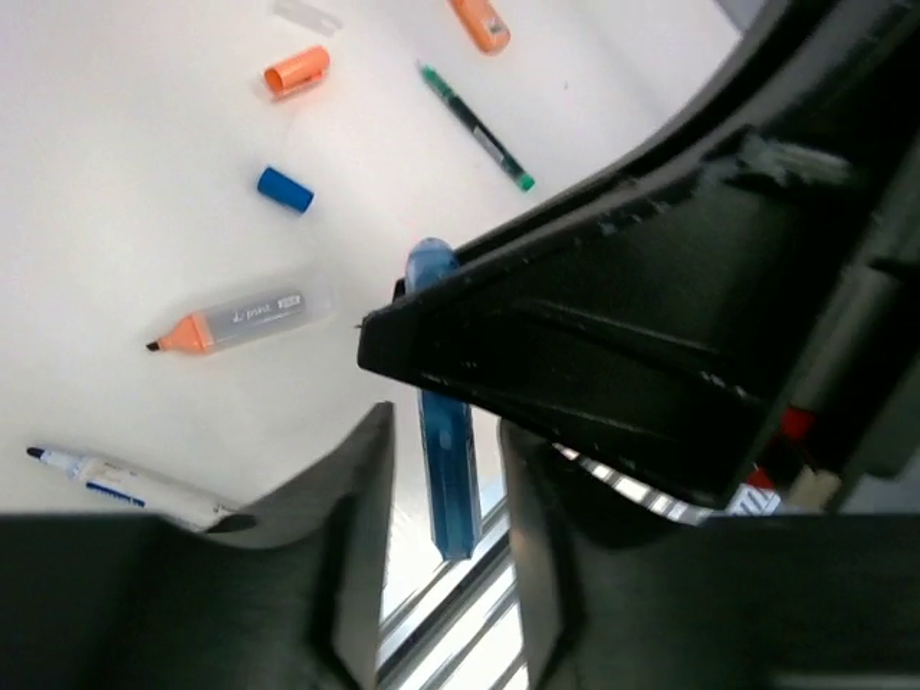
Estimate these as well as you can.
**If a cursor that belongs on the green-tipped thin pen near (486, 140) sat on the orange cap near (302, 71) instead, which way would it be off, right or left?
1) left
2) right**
1) left

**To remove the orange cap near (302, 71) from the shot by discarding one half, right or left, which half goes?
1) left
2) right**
1) left

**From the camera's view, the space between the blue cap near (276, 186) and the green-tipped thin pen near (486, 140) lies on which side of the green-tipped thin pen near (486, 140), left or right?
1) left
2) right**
1) left

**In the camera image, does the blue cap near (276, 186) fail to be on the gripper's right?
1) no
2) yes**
2) yes

